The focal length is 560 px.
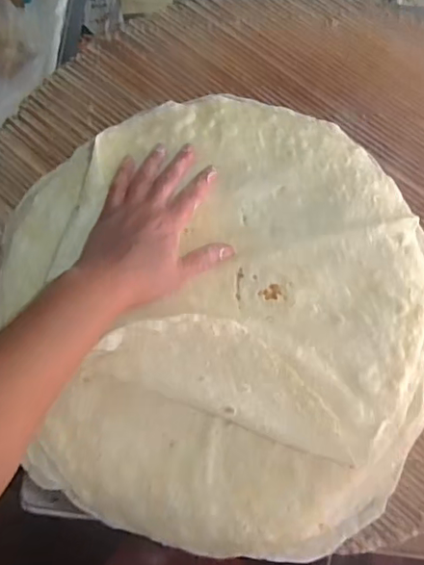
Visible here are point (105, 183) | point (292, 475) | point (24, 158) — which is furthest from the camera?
point (24, 158)

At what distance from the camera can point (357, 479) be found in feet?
1.646

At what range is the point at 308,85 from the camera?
2.115ft

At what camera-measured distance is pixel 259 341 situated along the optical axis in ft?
1.687

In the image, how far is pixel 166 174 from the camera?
0.558 metres

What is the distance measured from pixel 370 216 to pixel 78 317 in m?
0.297

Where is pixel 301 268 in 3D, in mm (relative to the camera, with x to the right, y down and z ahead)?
(87, -15, 547)

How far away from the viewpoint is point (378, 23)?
656mm

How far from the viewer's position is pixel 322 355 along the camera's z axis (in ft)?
1.700

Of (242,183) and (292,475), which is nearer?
(292,475)

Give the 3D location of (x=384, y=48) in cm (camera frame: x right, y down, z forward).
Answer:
(20.7, -28.1, 63.9)

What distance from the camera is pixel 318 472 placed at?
496mm

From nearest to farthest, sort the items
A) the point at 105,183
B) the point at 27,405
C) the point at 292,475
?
the point at 27,405 → the point at 292,475 → the point at 105,183

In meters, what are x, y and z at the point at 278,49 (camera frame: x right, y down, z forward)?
(0.081, -0.285, 0.659)

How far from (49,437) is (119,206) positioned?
211 mm

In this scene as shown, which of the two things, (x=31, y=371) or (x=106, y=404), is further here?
(x=106, y=404)

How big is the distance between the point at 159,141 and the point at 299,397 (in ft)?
0.959

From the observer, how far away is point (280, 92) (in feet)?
2.113

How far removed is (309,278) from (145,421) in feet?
0.648

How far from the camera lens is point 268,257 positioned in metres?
0.550

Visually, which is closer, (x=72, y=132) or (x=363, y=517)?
(x=363, y=517)

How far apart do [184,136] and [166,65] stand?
12.8cm

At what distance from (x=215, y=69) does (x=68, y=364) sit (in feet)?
1.286
